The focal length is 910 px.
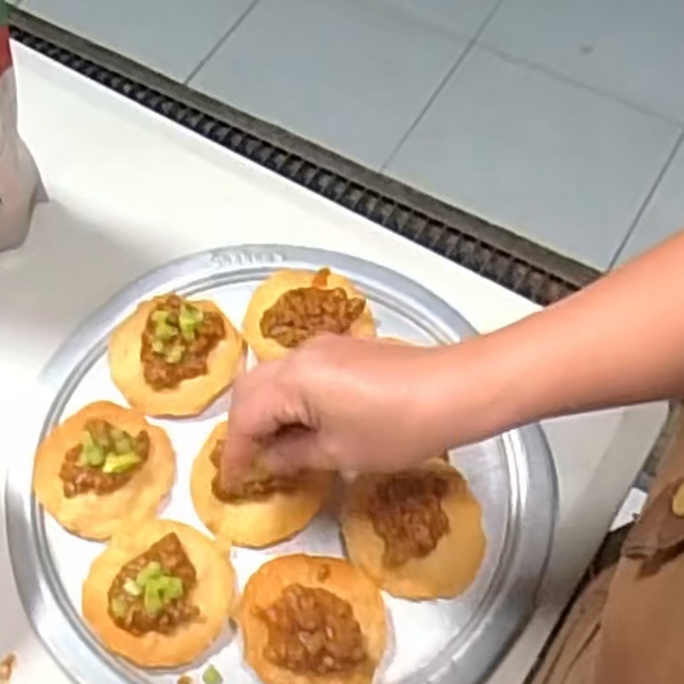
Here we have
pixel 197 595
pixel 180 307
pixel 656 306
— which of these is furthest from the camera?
pixel 180 307

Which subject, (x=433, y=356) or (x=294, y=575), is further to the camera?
(x=294, y=575)

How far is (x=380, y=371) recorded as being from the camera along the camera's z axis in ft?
1.399

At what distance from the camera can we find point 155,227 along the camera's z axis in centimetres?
63.0

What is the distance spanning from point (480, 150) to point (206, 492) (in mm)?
1337

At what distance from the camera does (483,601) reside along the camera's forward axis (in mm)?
507

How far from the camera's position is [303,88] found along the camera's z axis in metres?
1.894

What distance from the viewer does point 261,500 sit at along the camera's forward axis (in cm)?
51.6

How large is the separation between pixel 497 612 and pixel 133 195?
1.212 feet

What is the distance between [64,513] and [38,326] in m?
0.146

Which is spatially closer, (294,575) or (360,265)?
(294,575)

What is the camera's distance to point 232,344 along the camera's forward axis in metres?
0.572

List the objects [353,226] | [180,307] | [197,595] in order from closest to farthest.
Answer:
[197,595], [180,307], [353,226]

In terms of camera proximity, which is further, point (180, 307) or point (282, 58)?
point (282, 58)

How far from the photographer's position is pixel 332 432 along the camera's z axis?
1.392 ft

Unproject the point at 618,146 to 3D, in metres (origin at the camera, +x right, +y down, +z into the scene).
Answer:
(0.497, -0.354, 1.796)

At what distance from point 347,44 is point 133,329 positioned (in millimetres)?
1442

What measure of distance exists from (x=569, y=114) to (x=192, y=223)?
1298 mm

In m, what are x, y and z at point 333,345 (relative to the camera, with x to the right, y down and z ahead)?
(-0.005, 0.002, 0.435)

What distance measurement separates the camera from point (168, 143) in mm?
668

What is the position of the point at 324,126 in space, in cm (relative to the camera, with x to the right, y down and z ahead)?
(-4.2, -43.7, 192.4)

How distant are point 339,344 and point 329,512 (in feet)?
0.427

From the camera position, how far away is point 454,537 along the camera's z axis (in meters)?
0.522
